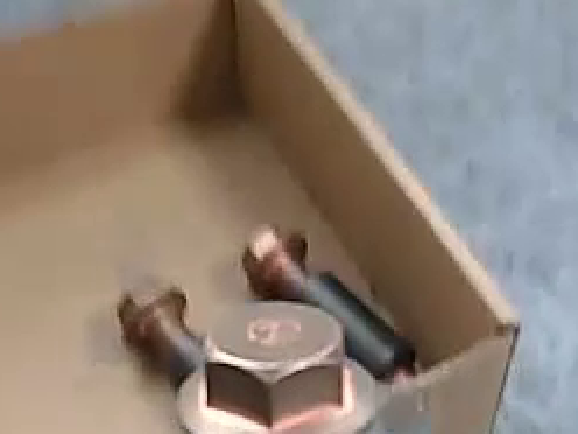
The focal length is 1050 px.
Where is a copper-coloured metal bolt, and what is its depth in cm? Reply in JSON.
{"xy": [276, 402], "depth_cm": 11.0}
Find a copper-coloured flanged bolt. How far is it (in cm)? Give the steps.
Location: (150, 309)
Edge pixels: (131, 344), (186, 325)
Apparent size = √((186 - 131)² + (344 - 325)²) = 58 px
Actual size ≈ 1.6 cm
Distance = focal length · actual size / apparent size = 1050 · 1.6 / 58 = 29.0 cm
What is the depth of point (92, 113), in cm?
33.3
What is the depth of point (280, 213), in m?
0.326
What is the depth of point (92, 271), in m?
0.312
